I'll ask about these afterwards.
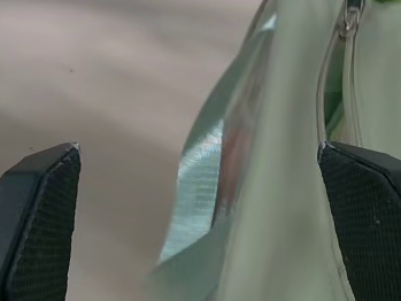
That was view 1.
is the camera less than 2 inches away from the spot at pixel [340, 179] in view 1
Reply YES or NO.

NO

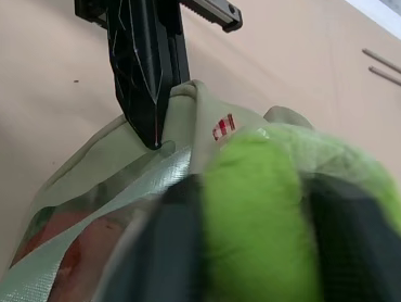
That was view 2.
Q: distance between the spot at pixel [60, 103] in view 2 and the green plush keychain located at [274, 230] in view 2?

9.6 inches

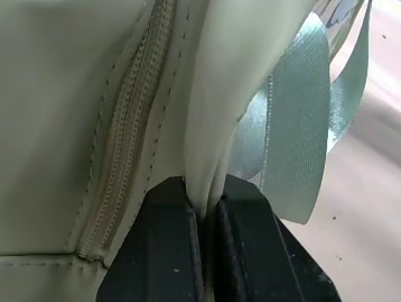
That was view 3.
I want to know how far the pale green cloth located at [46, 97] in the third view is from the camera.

3.6 inches

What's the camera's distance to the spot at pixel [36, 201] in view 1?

2.8 inches

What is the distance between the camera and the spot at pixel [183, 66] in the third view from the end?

15.7 inches

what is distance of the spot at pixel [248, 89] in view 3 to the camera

3.3 inches

